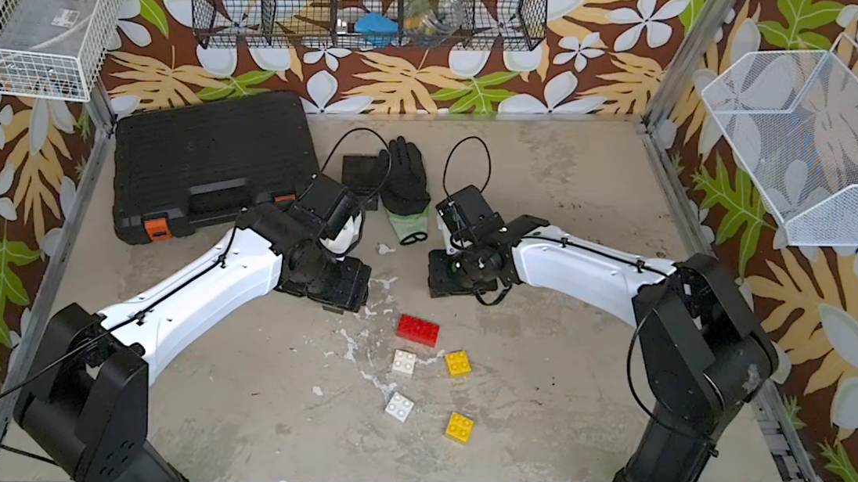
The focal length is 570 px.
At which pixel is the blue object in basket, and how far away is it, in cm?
(376, 29), 95.5 cm
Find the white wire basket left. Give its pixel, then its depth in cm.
(42, 22), 86.9 cm
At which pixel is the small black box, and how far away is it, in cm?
(357, 174), 106.1 cm
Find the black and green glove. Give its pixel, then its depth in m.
(401, 161), 1.132 m
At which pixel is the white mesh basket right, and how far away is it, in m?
(835, 156), 0.793 m
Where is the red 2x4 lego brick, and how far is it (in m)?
(414, 329), 0.911 m
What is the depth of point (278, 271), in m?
0.59
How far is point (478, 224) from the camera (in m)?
0.76
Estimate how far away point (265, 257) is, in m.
0.57
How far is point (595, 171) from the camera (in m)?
1.14
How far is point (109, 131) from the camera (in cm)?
123.1
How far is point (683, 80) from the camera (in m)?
1.17
